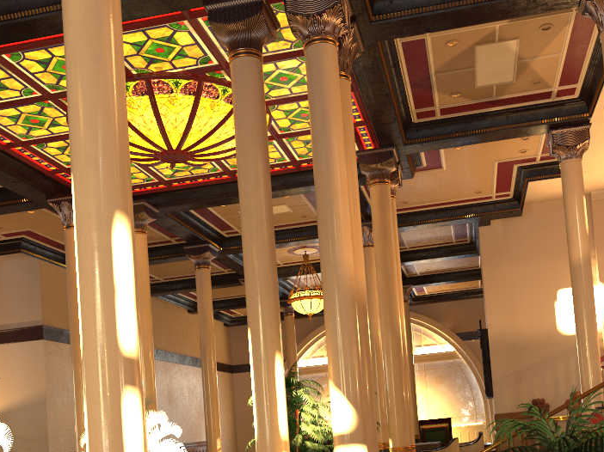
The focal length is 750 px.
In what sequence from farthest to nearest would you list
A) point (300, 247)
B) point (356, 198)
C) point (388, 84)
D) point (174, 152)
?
1. point (300, 247)
2. point (174, 152)
3. point (388, 84)
4. point (356, 198)

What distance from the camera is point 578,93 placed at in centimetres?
1210

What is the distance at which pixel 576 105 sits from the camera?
12.3m

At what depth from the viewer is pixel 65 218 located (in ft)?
46.2

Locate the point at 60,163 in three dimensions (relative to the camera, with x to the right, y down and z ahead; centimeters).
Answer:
(-407, -98, 1343)

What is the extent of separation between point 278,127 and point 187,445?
50.5 ft

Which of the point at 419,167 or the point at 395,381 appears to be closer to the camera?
the point at 395,381

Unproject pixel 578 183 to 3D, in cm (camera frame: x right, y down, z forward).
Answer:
(453, -70, 1244)

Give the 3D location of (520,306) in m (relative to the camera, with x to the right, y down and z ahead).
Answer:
(5.22, 1.87, 17.59)

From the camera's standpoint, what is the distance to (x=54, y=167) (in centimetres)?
1355

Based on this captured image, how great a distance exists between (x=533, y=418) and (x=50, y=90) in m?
12.2

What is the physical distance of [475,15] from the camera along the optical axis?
918 centimetres

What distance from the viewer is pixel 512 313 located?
1758cm

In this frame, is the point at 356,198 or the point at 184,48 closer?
the point at 356,198

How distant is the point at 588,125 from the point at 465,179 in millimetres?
3577

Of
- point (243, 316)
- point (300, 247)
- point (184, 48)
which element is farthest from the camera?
point (243, 316)

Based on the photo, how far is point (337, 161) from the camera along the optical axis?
8060mm

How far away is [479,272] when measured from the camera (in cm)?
2459

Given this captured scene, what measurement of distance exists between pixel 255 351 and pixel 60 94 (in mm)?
5249

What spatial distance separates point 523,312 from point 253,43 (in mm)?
11344

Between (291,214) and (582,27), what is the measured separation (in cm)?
832

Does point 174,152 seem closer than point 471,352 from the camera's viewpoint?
Yes

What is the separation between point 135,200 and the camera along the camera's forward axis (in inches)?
599
